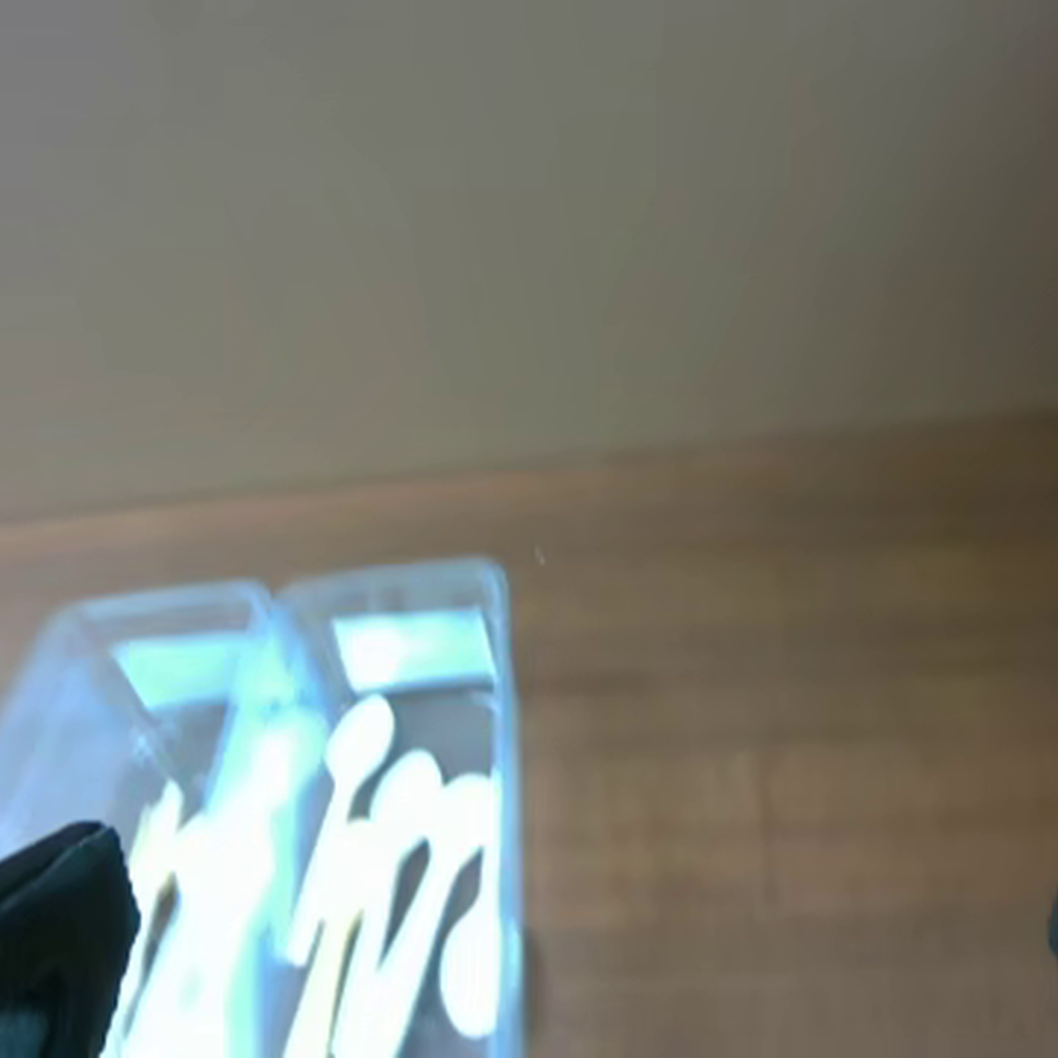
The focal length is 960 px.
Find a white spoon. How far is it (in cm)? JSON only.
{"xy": [368, 724], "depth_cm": 57.3}
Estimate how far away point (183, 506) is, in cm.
77.0
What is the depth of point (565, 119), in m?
0.579
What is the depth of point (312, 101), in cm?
56.9
